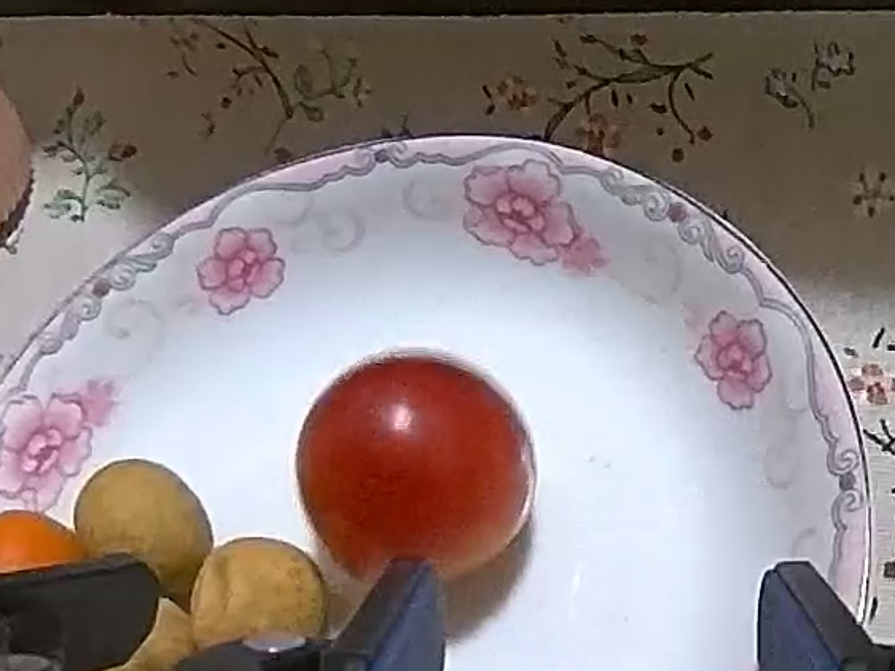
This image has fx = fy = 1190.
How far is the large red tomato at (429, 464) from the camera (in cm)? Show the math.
Actual size ≈ 4.1 cm
Edge pixels: (295, 467), (534, 463)
Size in pixels = sqrt((534 - 295)^2 + (467 - 463)^2) = 239 px
Depth = focal length * actual size / size in pixels = 1190 * 4.1 / 239 = 20.4 cm
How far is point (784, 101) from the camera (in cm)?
26.1
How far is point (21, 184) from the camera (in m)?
0.310
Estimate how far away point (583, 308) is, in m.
0.242
